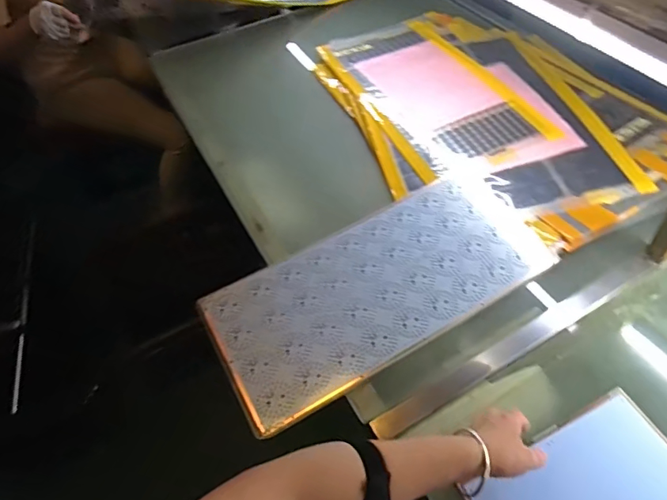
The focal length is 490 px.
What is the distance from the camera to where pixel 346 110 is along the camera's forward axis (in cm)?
104.8

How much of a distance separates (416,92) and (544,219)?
40.4 cm

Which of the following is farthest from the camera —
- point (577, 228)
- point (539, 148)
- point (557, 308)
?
point (539, 148)

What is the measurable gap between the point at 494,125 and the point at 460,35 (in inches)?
15.65

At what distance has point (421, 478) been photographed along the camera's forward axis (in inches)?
16.54

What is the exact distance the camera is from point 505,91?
0.983 metres

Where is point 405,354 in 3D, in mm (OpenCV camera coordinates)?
(100, 144, 670)

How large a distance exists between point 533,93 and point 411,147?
0.955 ft

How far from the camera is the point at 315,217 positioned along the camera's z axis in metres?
1.023

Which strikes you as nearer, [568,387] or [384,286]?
[568,387]

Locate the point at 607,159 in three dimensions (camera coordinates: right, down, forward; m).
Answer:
(0.492, -0.163, 0.846)

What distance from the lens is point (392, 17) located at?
1.434 metres

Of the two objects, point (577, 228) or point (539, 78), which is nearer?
point (577, 228)

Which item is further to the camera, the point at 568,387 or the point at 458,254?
the point at 458,254

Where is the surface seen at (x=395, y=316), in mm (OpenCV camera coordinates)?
(90, 97, 705)

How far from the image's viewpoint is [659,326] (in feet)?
2.185

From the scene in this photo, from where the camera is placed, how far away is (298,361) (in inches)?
26.73

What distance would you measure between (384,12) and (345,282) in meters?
1.023

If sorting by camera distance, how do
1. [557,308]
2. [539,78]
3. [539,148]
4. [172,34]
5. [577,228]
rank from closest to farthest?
1. [557,308]
2. [577,228]
3. [539,148]
4. [539,78]
5. [172,34]

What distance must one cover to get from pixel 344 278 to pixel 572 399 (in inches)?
14.15

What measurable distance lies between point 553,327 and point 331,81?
706 millimetres

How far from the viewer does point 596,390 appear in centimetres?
60.1

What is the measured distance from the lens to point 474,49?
1132mm
